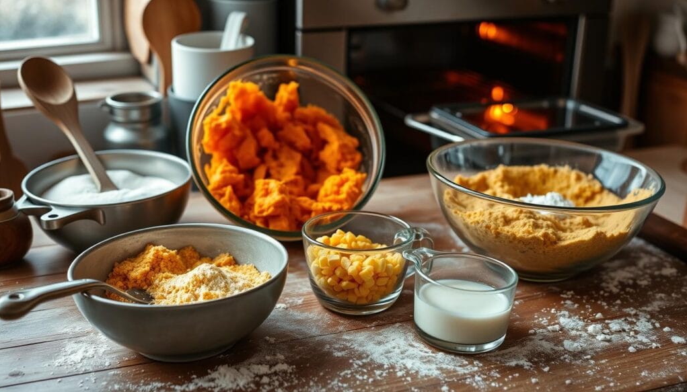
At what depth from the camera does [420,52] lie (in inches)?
79.5

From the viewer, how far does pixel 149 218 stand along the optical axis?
1.06 metres

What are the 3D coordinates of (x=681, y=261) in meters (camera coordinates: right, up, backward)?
(0.52, -0.10, -1.13)

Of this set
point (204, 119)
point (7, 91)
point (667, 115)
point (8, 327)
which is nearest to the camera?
point (8, 327)

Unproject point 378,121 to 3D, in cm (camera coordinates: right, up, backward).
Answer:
(6, 12, -119)

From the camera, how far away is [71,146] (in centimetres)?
183

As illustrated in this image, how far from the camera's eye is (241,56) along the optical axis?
1390mm

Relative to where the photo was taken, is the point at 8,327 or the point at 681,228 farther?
the point at 681,228

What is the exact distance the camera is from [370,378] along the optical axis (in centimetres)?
82

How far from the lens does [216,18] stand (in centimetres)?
178

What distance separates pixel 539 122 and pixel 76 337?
1.08 meters

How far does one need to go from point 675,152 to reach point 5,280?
1.57 meters

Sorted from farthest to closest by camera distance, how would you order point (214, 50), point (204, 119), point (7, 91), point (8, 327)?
point (7, 91) → point (214, 50) → point (204, 119) → point (8, 327)

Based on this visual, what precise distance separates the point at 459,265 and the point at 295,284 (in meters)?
0.23

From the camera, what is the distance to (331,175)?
3.91 feet

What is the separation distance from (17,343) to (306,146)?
521 millimetres

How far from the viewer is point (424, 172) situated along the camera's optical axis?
75.6 inches

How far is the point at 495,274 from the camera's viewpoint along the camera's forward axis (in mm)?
932

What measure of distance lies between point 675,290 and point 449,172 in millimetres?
371

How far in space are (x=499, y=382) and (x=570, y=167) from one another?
20.4 inches

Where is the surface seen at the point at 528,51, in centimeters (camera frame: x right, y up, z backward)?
(52, 41, -208)

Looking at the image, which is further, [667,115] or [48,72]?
[667,115]

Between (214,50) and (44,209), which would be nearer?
(44,209)
